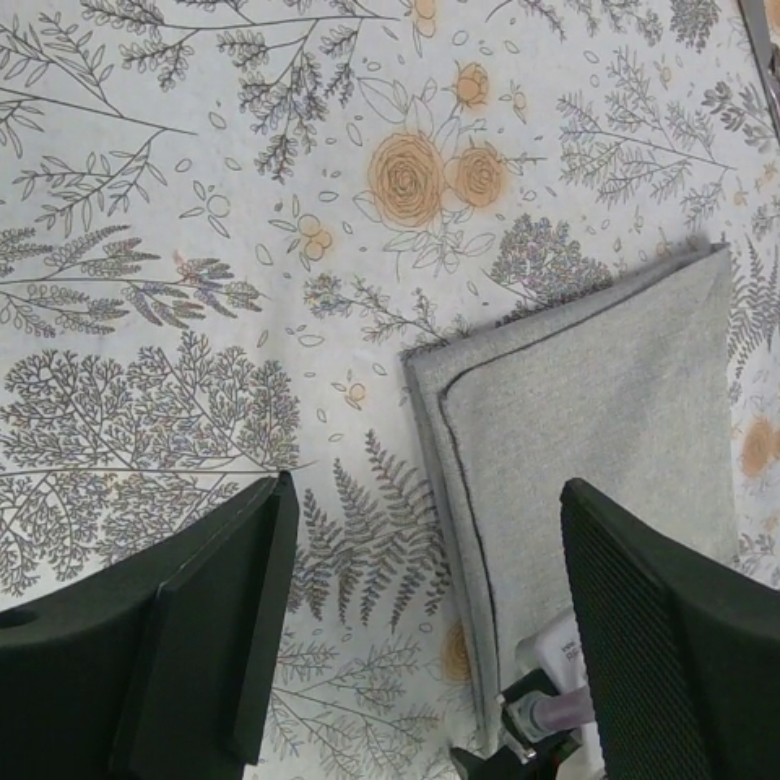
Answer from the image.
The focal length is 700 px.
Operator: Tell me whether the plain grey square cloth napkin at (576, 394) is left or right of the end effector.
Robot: right
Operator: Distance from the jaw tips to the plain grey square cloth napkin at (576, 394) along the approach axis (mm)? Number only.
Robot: 164
